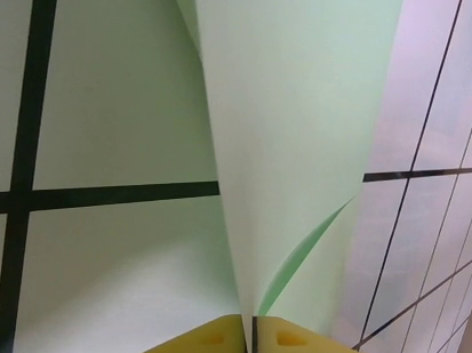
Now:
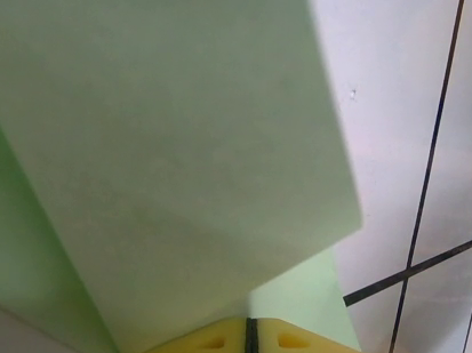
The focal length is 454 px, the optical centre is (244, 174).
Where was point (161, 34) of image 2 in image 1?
out of view
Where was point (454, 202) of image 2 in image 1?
[368, 123]
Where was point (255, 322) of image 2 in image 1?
on the gripper
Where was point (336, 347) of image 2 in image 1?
on the gripper
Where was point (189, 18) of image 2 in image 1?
out of view
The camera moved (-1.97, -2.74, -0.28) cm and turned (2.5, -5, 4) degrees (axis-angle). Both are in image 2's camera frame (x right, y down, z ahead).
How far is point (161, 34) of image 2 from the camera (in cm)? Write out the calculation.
Match in image 1: out of view, so can't triangulate
Estimated depth ≈ 6.4 cm
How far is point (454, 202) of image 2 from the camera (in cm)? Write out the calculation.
Match in image 1: (368, 123)
Lens distortion: small
Corrected for the turn = (368, 123) rotated by (-2.5, 5, -4) degrees = (408, 132)
Disparity in y = 132 - 202 = -70 px
Pixels from centre = 132 - 174 = -42 px
Depth = (focal length · move down - pixels from centre · move ahead) / disparity = (454 · (-2.74) - (-42) · (-0.28)) / (-70) = (-1243.96 - 11.76) / (-70) = -1255.72 / (-70) = 17.9 cm
